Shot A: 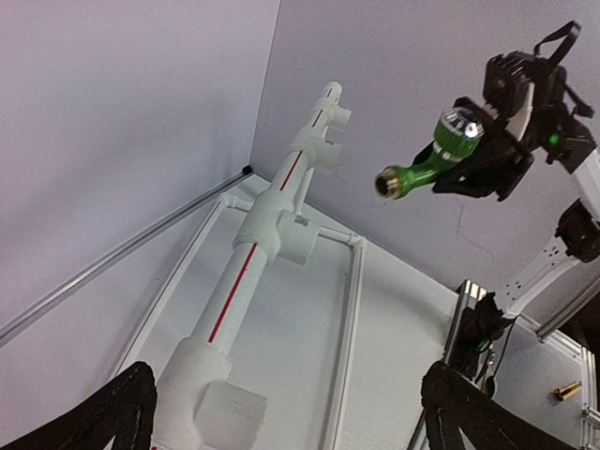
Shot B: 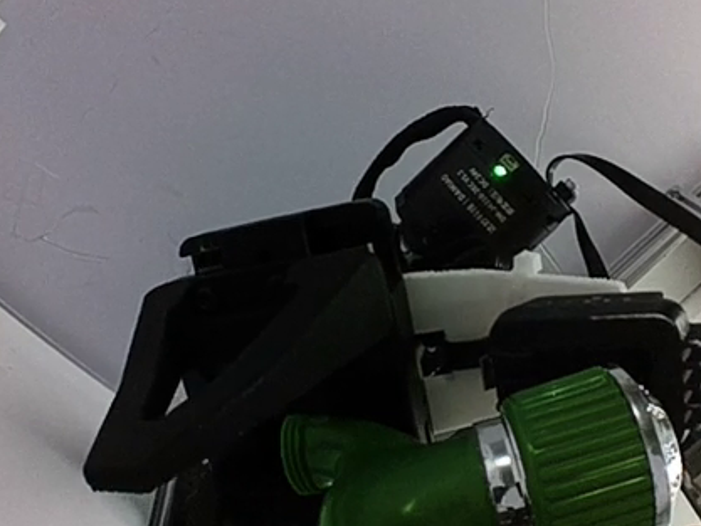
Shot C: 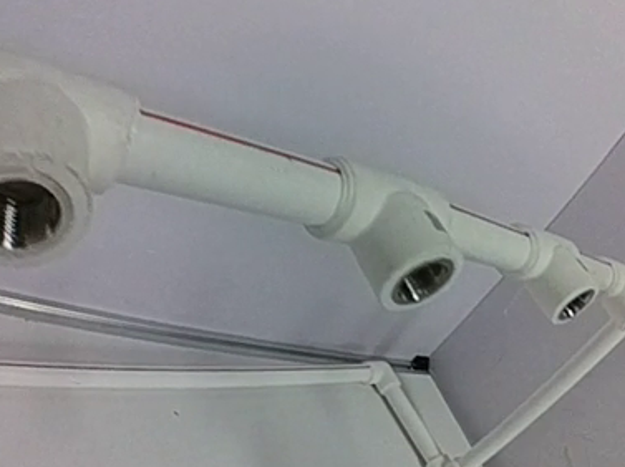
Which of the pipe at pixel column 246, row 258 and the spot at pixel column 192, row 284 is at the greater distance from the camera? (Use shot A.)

The spot at pixel column 192, row 284 sits farther back.

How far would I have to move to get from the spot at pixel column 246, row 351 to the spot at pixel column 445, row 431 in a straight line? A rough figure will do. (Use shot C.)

About 13 inches.

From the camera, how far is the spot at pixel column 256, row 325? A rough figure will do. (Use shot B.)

6 inches.

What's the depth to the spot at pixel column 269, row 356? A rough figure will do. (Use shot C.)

30 inches, roughly.

